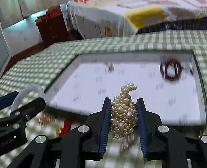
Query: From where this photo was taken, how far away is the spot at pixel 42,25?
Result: approx. 1960 mm
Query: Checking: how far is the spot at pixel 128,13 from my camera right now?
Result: approx. 586 mm
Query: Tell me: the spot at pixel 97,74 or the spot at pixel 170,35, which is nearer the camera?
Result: the spot at pixel 97,74
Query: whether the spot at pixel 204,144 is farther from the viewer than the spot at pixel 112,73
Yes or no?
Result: no
